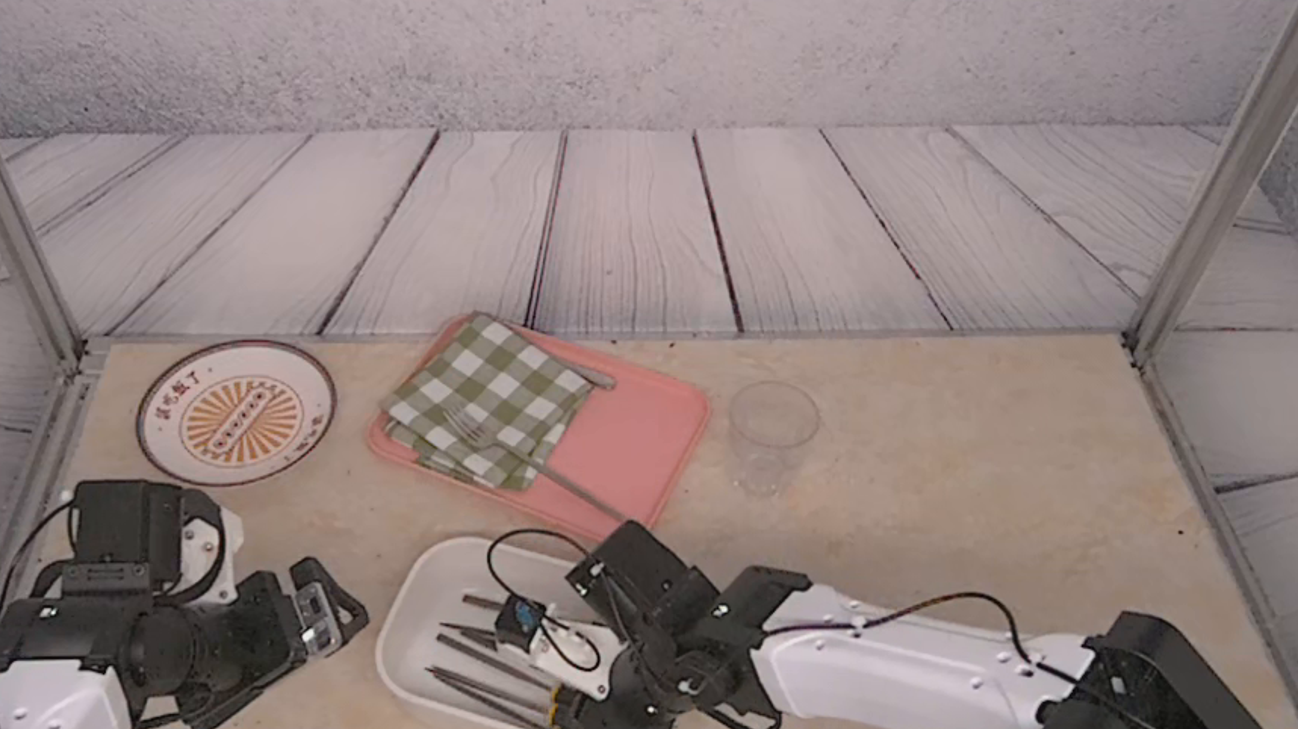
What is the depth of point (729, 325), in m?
1.269
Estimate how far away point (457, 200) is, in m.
1.135
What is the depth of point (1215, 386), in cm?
117.8
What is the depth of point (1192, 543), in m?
1.069
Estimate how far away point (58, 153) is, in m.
1.093
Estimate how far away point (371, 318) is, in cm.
125.3
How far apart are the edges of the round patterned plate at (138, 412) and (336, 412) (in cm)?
20.2
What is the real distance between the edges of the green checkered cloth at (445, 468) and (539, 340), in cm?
17.6
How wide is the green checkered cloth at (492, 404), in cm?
18.6
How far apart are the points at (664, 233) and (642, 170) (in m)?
0.083
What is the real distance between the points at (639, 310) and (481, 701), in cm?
48.3
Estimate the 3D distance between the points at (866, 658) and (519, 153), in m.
0.664
